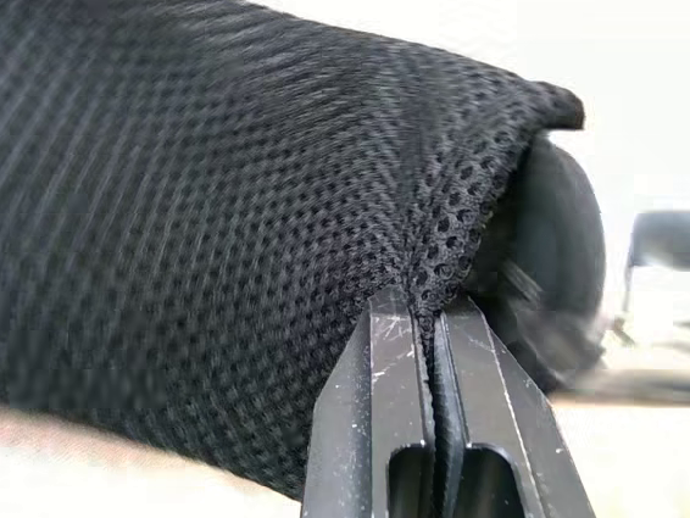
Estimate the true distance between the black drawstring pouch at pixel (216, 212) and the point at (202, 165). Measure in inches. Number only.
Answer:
0.4
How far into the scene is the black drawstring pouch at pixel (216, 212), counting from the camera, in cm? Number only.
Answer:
10.6
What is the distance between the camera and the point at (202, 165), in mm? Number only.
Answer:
108
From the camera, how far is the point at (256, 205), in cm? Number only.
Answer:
10.7
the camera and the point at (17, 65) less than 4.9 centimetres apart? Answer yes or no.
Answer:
no
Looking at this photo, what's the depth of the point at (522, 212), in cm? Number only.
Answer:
8.2
